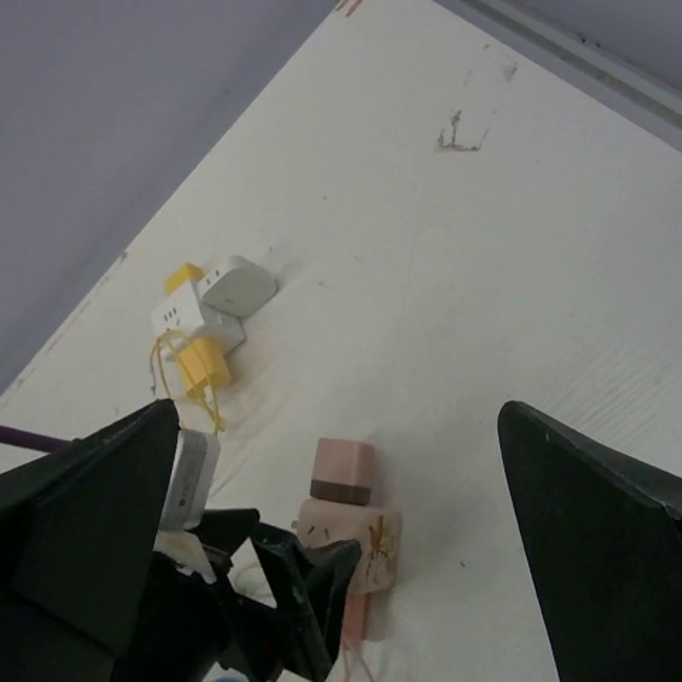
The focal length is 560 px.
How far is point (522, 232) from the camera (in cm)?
43.6
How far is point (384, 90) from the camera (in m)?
0.55
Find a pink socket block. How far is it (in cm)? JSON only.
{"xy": [341, 472], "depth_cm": 40.5}
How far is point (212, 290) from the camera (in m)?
0.51
